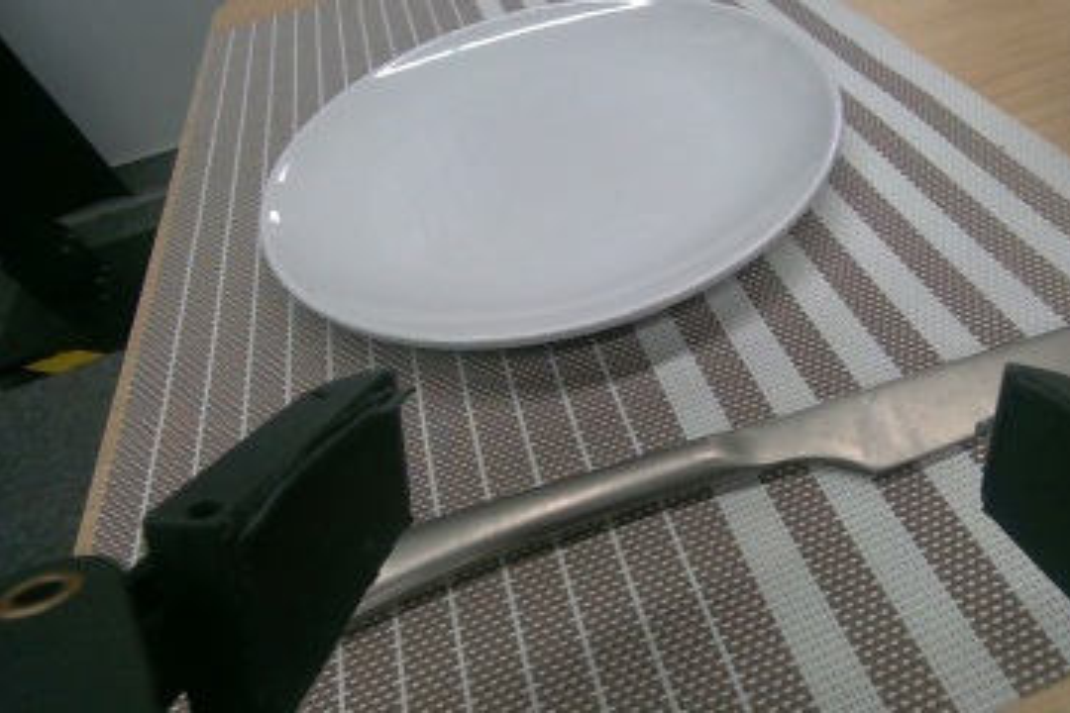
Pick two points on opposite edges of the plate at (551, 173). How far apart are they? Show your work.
True size: about 19.1 cm
Opposite edges: (262, 245), (839, 101)
Apparent size = sqrt((839 - 262)^2 + (245 - 101)^2) = 595 px
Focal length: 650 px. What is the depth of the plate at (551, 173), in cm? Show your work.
Depth = focal length * true size / apparent size = 650 * 19.1 / 595 = 20.9 cm
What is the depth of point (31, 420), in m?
1.072
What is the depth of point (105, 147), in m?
1.350
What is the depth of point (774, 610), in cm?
13.0
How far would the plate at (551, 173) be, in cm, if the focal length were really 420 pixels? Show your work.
Depth = focal length * true size / apparent size = 420 * 19.1 / 595 = 13.5 cm
